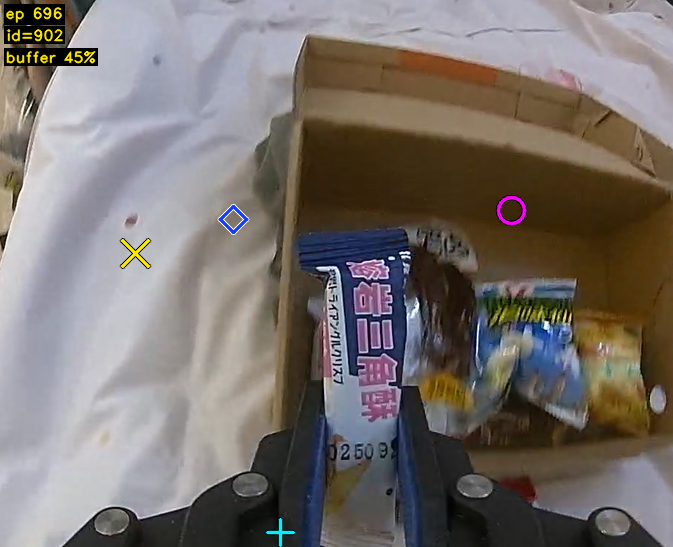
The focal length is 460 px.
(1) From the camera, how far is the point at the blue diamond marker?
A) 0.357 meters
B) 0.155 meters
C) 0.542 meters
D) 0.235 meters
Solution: A) 0.357 meters
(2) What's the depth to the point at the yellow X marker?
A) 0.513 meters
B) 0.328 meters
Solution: B) 0.328 meters
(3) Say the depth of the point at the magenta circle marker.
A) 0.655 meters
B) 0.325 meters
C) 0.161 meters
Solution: B) 0.325 meters
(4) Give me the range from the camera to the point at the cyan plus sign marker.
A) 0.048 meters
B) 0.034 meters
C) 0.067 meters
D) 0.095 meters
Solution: C) 0.067 meters
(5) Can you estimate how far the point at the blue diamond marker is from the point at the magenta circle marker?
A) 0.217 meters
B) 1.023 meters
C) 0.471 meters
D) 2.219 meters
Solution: A) 0.217 meters
